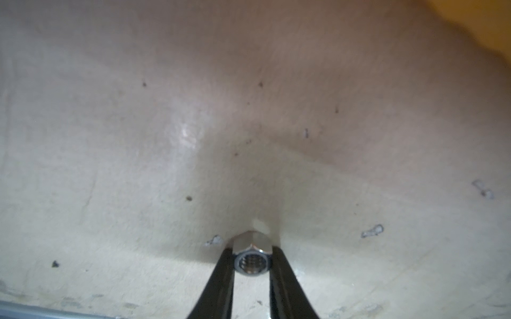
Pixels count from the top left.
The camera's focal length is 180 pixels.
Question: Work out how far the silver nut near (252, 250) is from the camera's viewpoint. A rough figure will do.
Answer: 8 centimeters

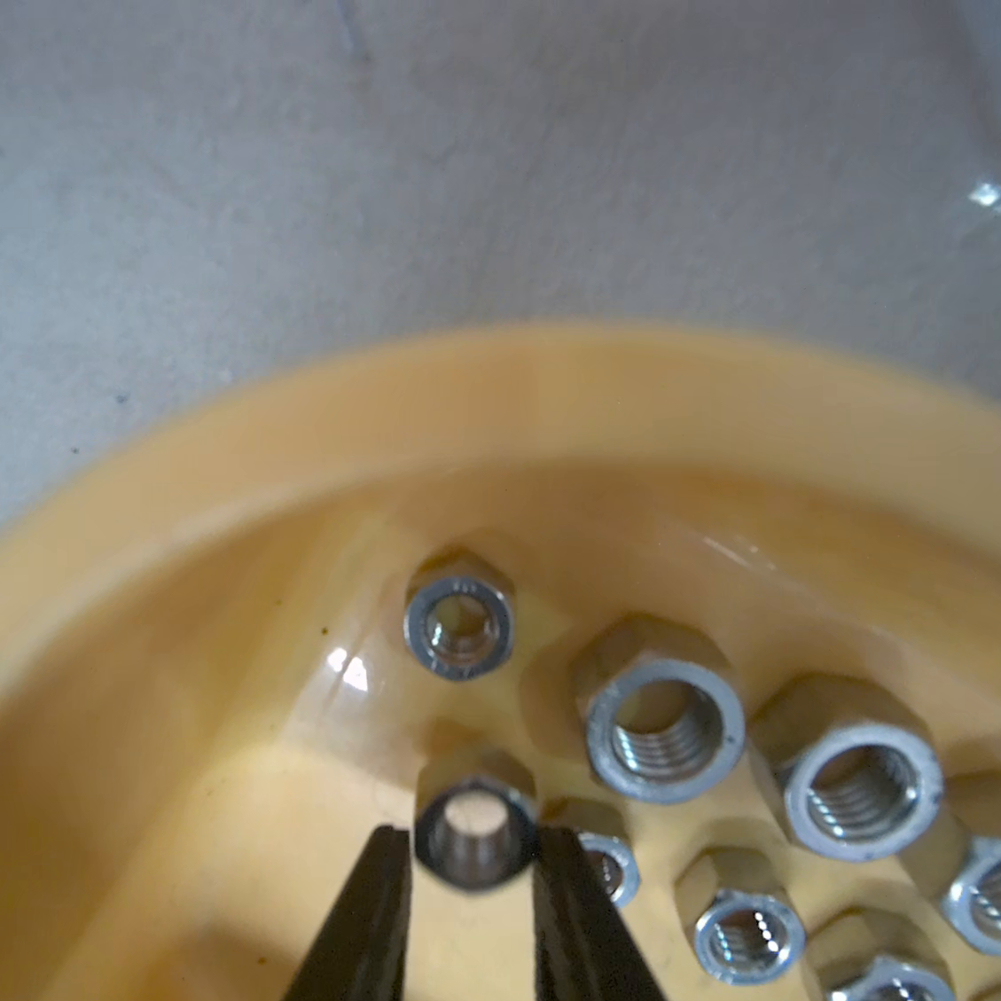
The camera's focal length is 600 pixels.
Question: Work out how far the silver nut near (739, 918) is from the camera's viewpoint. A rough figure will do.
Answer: 11 centimeters

